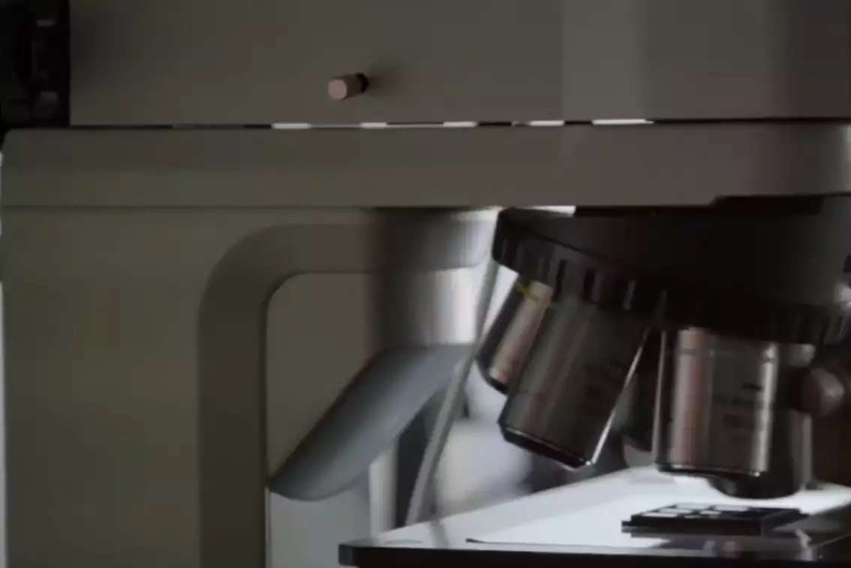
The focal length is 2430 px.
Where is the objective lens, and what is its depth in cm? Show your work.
Location: (573, 383)
Edges: (539, 453), (606, 311)
Apparent size = sqrt((606 - 539)^2 + (453 - 311)^2) = 157 px
Real size: about 4.2 cm
Depth = focal length * real size / apparent size = 2430 * 4.2 / 157 = 65.0 cm
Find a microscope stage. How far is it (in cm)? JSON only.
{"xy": [691, 565], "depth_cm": 65.0}
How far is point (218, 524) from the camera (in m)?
0.695
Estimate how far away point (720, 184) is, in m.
0.637
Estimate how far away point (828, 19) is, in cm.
63.0
